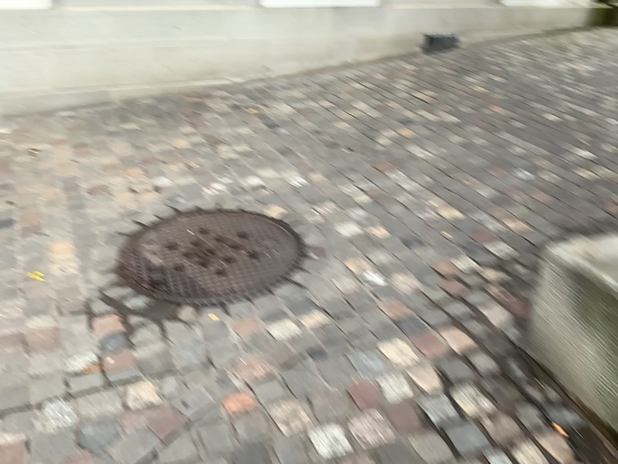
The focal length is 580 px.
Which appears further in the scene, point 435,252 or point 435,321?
point 435,252

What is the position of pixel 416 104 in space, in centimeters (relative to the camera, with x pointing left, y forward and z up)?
(-75, 408, 89)

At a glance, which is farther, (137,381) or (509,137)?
(509,137)

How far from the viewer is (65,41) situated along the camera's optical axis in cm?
379

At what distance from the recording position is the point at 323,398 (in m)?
1.72

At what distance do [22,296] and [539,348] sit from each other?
1789mm

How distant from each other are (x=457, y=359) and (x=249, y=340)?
2.22ft

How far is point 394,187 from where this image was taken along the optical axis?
295 cm

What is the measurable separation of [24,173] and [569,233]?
268 cm

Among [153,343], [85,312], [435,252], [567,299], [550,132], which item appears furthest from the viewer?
[550,132]

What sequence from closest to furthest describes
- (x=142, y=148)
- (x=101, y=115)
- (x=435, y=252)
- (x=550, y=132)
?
(x=435, y=252) → (x=142, y=148) → (x=550, y=132) → (x=101, y=115)

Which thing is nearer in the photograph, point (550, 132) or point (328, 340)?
point (328, 340)

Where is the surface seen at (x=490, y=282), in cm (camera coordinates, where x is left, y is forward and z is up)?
(-69, 223, -19)

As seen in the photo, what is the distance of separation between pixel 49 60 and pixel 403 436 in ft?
11.0

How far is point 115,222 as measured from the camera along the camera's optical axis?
260 centimetres

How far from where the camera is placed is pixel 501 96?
14.0 ft

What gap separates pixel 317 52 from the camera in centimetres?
476

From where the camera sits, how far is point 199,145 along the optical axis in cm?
341

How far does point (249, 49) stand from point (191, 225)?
2.29 m

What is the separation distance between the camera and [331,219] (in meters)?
2.66

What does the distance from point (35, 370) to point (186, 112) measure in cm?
245

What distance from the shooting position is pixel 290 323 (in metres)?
2.01

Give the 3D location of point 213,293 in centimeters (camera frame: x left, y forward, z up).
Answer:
(35, 215, -23)
